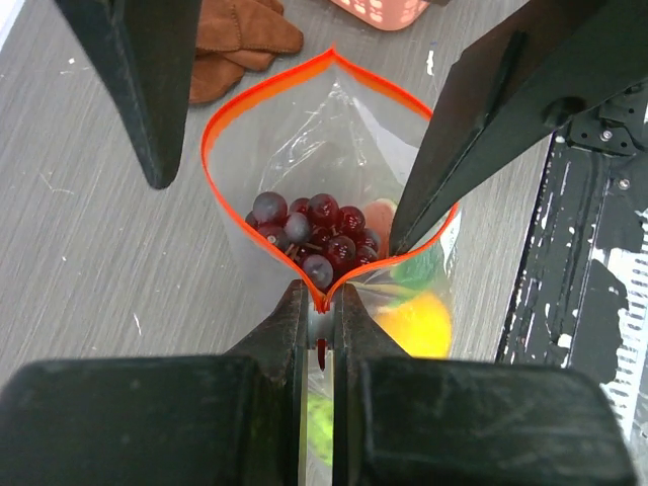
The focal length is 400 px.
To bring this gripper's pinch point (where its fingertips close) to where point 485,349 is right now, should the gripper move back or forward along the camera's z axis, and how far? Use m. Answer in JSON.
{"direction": "forward", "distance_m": 0.251}

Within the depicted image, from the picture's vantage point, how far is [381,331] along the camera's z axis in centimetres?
9.7

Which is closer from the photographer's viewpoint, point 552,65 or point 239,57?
point 552,65

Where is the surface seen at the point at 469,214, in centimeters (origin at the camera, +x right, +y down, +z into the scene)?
(15.6, -3.3, 42.7)

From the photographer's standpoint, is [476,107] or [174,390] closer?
[174,390]

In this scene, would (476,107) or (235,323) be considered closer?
(476,107)

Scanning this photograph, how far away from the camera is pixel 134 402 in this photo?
32mm

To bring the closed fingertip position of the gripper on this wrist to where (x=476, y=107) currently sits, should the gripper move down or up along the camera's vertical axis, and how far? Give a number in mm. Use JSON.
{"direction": "up", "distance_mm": 53}

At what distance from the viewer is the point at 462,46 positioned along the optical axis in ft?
1.525

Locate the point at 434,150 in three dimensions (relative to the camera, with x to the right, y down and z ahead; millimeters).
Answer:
(36, -31, 128)

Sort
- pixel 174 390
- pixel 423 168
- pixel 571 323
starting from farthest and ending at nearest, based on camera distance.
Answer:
pixel 571 323
pixel 423 168
pixel 174 390

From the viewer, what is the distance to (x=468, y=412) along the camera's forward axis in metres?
0.032

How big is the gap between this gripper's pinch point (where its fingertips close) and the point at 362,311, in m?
0.040

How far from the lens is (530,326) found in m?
0.400

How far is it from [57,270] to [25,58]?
0.294 meters

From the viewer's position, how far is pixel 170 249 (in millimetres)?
451

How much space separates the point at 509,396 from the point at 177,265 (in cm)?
45.1

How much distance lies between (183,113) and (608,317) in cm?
43.5

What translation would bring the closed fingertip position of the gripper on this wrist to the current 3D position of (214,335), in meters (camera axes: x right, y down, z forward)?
(-0.116, 0.081, 0.278)

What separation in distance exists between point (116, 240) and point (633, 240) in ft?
1.842

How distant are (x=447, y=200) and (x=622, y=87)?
53 millimetres

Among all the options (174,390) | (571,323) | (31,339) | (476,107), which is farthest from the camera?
(31,339)

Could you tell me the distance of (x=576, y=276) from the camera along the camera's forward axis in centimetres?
40.4

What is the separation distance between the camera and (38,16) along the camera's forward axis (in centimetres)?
52.8

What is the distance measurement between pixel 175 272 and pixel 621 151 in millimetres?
501

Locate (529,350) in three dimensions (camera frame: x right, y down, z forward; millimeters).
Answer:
(206, 106, 396)

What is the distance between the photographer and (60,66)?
511 mm
